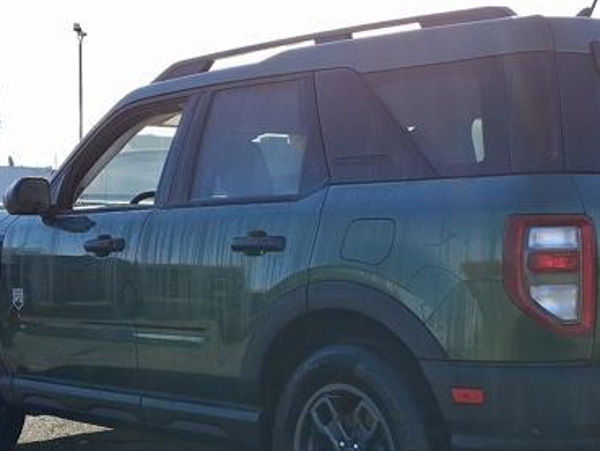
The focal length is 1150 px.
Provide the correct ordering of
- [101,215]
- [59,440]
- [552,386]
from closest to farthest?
[552,386]
[101,215]
[59,440]

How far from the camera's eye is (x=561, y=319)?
356 cm

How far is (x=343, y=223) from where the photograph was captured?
414 centimetres

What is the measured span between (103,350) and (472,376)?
216cm

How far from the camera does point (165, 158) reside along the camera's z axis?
519 centimetres

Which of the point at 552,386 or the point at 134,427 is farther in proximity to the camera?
the point at 134,427

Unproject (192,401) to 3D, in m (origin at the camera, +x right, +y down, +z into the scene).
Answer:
(-0.45, 0.73, 4.79)

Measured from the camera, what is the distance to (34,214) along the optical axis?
18.9 feet

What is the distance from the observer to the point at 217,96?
5.04m

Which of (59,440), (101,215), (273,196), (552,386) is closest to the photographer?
(552,386)

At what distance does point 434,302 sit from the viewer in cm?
375

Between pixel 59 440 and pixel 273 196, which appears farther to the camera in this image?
pixel 59 440

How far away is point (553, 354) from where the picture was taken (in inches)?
140

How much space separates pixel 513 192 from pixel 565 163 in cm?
21

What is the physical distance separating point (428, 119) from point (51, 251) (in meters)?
2.30

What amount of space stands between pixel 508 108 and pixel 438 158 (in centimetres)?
31

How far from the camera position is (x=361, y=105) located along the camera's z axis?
433 cm

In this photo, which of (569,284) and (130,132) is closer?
(569,284)

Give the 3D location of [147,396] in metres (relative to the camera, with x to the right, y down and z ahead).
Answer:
(-0.66, 0.74, 5.00)

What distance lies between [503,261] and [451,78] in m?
0.79

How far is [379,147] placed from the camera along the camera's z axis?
4.20m

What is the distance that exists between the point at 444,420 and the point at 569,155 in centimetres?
97

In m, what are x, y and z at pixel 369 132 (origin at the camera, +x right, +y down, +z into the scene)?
(0.26, -0.34, 4.27)
